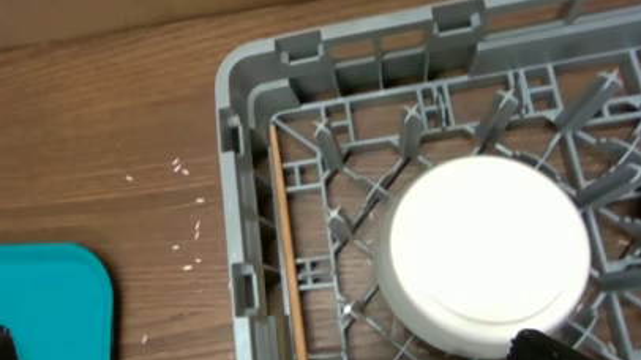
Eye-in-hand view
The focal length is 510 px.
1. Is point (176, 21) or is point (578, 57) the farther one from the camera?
Point (176, 21) is the more distant one.
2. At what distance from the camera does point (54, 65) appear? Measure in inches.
The depth is 18.1 inches.
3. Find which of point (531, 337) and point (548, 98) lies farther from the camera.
Point (548, 98) is further away.
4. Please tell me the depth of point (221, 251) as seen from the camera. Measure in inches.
Its depth is about 15.5 inches.
